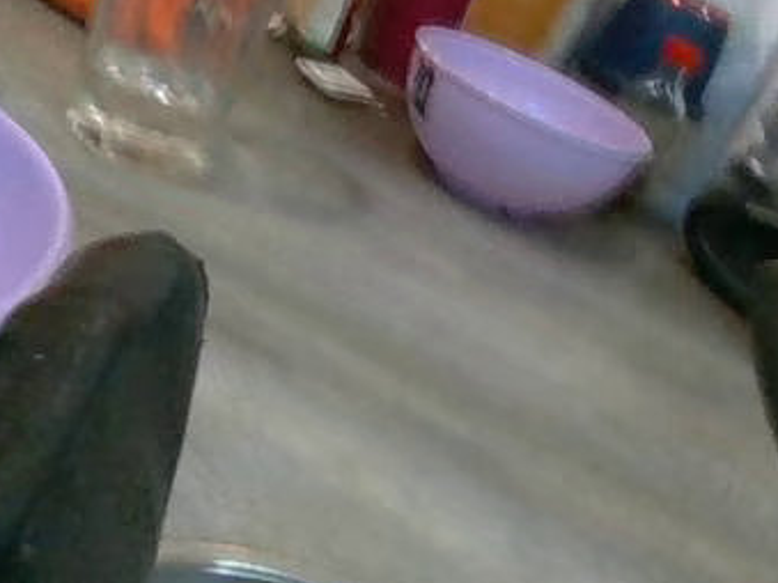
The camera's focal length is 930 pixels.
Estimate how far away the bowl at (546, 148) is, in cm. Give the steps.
Actual span ≈ 12.5 cm
Opposite edges: (407, 89), (626, 183)
Span in pixels = √((626 − 407)² + (183 − 89)²) = 238 px
Distance = focal length × actual span / span in pixels = 930 × 12.5 / 238 = 48.8 cm
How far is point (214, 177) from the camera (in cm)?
37.9
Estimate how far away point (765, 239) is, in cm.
51.5
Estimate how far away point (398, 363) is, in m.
0.312
